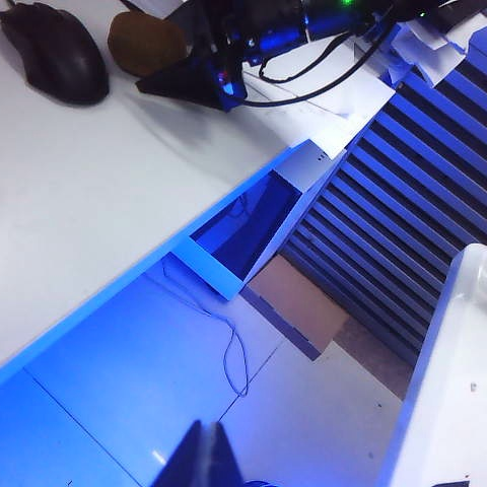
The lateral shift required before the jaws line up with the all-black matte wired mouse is 147 mm to the left.
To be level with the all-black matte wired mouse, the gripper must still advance 329 mm.
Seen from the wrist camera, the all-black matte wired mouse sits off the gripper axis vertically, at 34 mm up.
